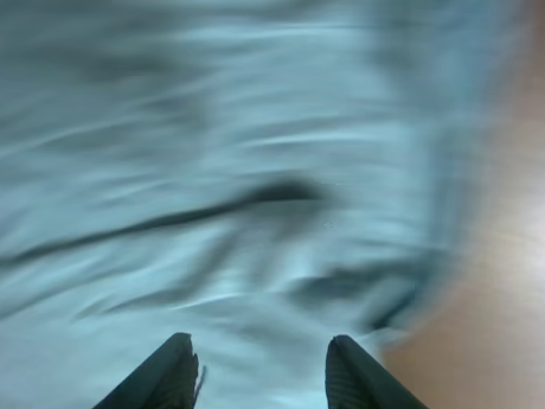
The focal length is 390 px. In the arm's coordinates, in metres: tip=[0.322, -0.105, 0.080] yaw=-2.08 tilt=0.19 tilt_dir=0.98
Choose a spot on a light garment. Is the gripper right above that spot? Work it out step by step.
Light garment: pixel (180, 165)
Where the gripper would land: (297, 212)
Offset right in the image ≈ -0.055 m
Offset up in the image ≈ 0.018 m
Image right, in the arm's axes = (cos(yaw), sin(yaw)) = (cos(-2.08), sin(-2.08)) = (-0.487, -0.873)
Image up, in the arm's axes = (-sin(yaw), cos(yaw)) = (0.873, -0.487)
Move = offset right × image right + offset up × image up = -0.055 × (-0.487, -0.873) + 0.018 × (0.873, -0.487) = (0.042, 0.039) m
Goal = tip + move = (0.322, -0.105) + (0.042, 0.039) = (0.364, -0.066) m
Length of the move = √(0.042² + 0.039²) = 0.057 m
Lined up (within 0.02 m)? 0.057 ≥ 0.02, so no
